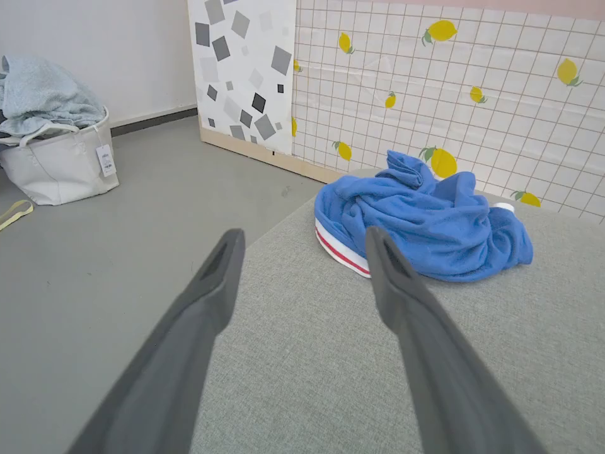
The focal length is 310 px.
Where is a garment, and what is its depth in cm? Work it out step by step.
Pixel: (426, 223)
Endpoints: (314, 210), (521, 221)
Size in pixels = √((521 − 314)² + (221 − 210)²) = 207 px
True size ≈ 20.2 cm
Distance = focal length × true size ÷ size in pixels = 310 × 20.2 ÷ 207 = 30.3 cm
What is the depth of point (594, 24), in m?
0.62
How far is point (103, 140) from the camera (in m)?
1.06
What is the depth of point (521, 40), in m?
0.70
